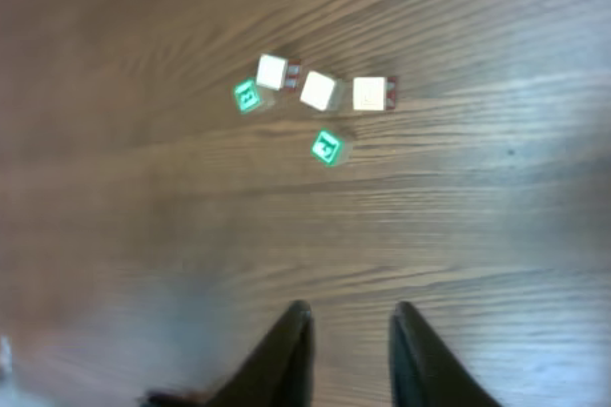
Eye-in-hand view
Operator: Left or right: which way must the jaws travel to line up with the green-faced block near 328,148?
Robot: Left
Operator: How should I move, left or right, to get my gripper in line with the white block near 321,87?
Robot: Left
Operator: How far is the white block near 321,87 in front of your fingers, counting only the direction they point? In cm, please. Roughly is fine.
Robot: 34 centimeters
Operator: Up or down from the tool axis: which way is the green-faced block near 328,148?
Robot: Down
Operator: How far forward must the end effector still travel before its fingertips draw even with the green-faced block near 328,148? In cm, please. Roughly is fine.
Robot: 32 centimeters
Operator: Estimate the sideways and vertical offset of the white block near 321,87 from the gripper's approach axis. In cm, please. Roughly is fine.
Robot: 3 centimeters to the left; 3 centimeters down
